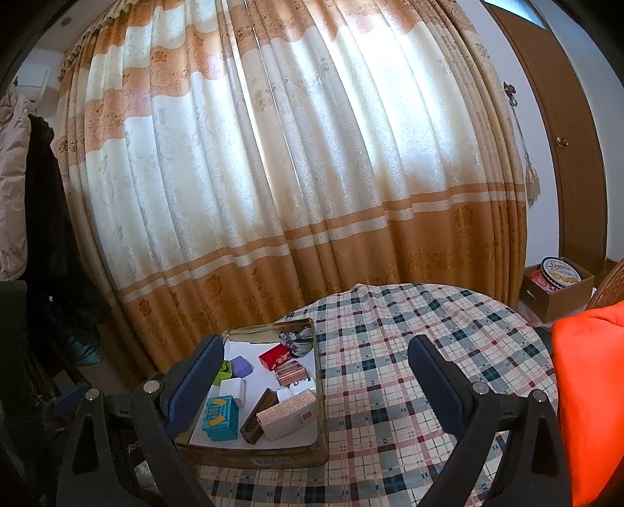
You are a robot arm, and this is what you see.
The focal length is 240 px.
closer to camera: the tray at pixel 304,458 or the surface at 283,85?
the tray at pixel 304,458
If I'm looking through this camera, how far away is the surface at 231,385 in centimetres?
33.4 centimetres
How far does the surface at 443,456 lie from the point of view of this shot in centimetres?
16.7 centimetres
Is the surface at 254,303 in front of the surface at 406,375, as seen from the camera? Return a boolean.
false
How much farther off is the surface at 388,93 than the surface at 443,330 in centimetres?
25.5 centimetres
